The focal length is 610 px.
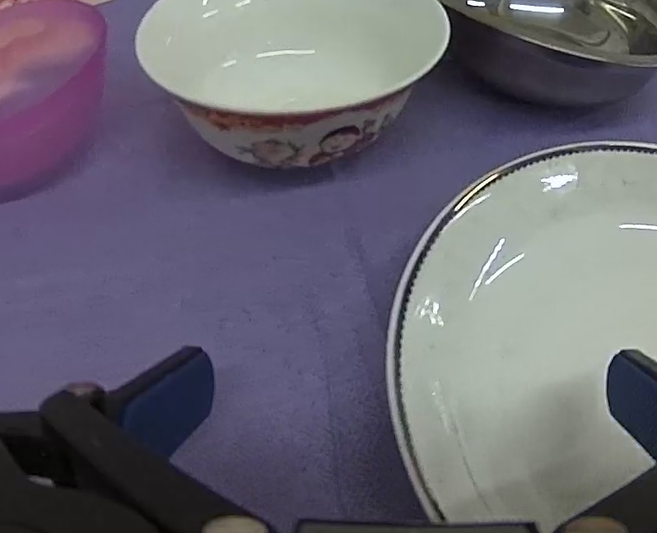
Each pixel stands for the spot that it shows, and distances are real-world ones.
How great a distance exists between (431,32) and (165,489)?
0.19 metres

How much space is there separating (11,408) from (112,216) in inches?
3.22

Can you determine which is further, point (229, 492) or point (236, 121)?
point (236, 121)

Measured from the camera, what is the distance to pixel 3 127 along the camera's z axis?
0.627 ft

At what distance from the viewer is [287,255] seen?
208mm

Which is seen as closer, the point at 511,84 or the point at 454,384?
the point at 454,384

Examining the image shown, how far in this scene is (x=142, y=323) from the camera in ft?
0.63

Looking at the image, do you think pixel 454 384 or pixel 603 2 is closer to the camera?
pixel 454 384

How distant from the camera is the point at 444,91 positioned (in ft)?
0.86

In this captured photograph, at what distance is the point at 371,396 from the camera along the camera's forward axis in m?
0.17

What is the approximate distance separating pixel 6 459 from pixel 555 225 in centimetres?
17.1

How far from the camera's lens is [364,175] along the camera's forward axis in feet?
0.76

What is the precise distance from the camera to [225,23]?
24.1 centimetres

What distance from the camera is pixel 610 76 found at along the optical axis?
0.21 m

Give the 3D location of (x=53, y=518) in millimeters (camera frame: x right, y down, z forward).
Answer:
(-33, 30, 62)

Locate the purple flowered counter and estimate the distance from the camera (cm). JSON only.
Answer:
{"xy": [202, 268], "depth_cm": 20.5}

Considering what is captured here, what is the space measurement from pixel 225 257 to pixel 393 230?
0.06 m

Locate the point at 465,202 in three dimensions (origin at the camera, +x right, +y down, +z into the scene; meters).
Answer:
(0.041, -0.019, 0.181)
